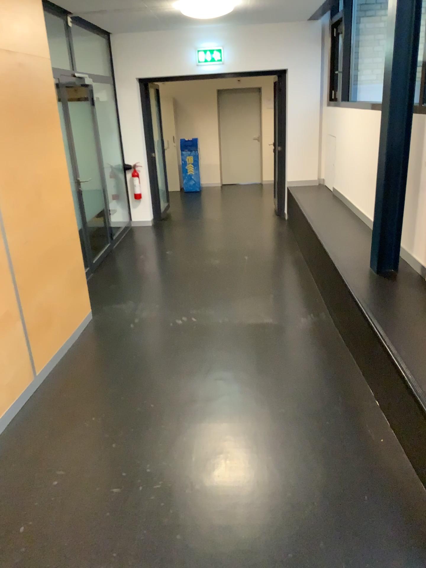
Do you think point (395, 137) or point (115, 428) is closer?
point (115, 428)

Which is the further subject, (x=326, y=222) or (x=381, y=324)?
(x=326, y=222)

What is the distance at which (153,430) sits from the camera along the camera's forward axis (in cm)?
247

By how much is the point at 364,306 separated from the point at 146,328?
68.6 inches

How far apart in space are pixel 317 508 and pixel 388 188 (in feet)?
7.21

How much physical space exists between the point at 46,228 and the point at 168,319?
1284 millimetres

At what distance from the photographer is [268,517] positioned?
1856mm

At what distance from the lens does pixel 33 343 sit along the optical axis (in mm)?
2908

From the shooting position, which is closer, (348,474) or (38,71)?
(348,474)

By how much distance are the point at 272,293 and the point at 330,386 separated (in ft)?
5.61

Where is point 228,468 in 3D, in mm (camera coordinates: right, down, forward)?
(75, 867, 2154)

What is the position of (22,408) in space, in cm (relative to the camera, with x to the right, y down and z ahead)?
(-109, 75, 272)

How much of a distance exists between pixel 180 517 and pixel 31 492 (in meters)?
0.69

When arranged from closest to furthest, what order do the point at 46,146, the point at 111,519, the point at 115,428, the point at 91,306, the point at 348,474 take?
1. the point at 111,519
2. the point at 348,474
3. the point at 115,428
4. the point at 46,146
5. the point at 91,306

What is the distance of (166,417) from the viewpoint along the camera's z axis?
8.50ft

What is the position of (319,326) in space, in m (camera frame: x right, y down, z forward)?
(0.85, 0.38, 3.74)

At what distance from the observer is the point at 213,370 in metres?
3.10

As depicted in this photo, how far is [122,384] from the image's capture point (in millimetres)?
2977

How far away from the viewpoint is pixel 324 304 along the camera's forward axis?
13.5 ft

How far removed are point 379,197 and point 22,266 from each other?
7.88 ft

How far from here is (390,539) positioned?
68.3 inches

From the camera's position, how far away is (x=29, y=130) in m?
2.97

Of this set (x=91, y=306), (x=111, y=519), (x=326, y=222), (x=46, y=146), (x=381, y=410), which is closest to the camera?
(x=111, y=519)
